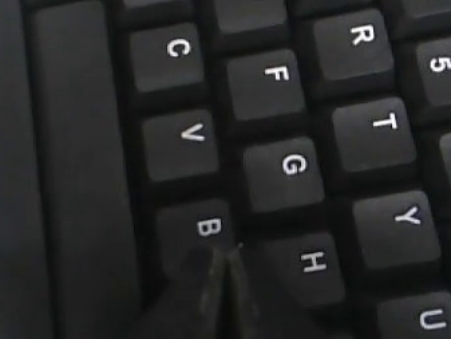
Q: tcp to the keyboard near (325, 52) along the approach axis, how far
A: Close to 1.2 inches.
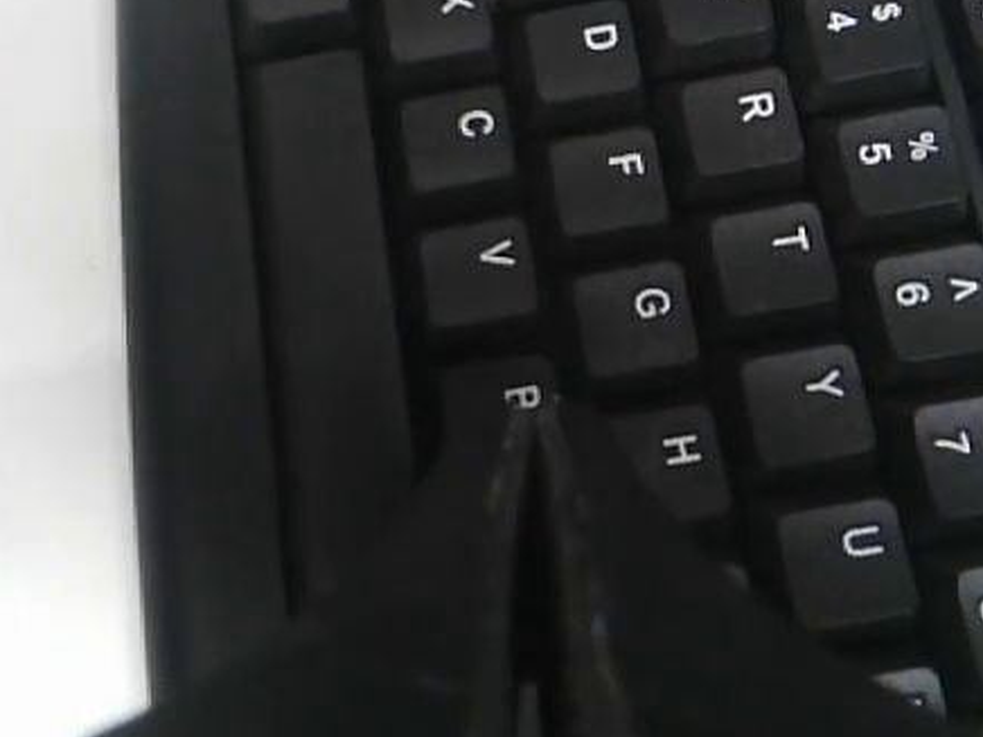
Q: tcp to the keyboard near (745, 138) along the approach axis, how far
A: Close to 1.6 inches.
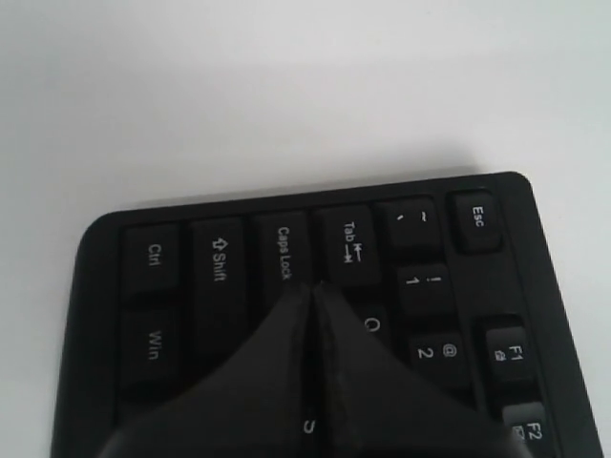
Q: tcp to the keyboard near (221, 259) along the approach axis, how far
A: Close to 0.8 inches.
